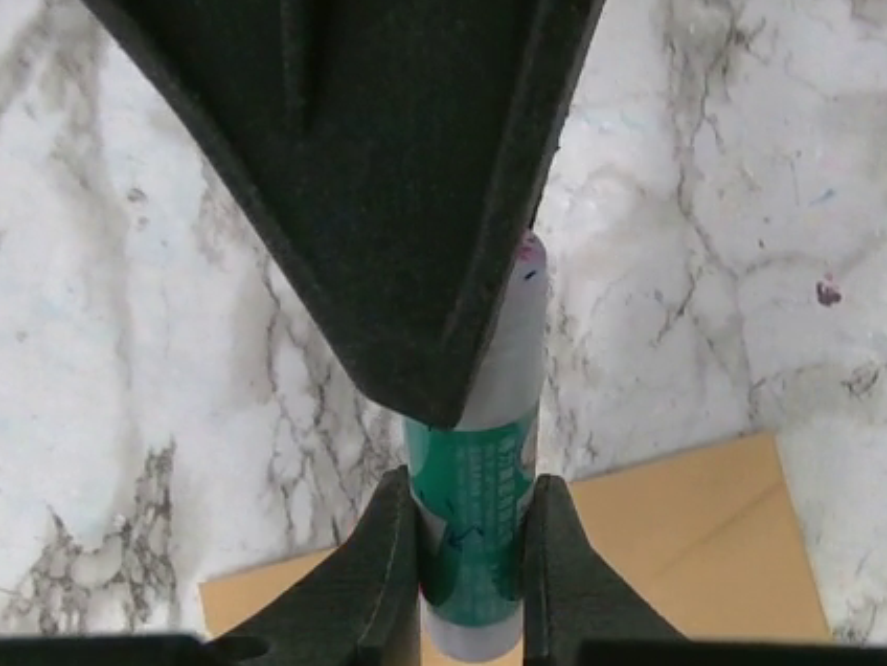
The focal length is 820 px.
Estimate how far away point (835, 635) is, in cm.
28.5
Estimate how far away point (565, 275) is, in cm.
31.1
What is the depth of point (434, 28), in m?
0.070
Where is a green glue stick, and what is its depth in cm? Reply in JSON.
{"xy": [475, 470], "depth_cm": 11.5}
